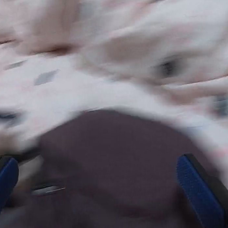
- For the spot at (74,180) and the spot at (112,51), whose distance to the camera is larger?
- the spot at (112,51)
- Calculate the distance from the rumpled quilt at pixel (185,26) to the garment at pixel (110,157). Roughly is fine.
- ~7 in
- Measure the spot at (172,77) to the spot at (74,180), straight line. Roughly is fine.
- ~7 in
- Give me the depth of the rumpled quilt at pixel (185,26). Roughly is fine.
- ~8 in
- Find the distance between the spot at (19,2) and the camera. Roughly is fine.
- ~15 in
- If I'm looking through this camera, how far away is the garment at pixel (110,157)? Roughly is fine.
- ~8 in
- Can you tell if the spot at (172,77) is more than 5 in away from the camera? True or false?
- true
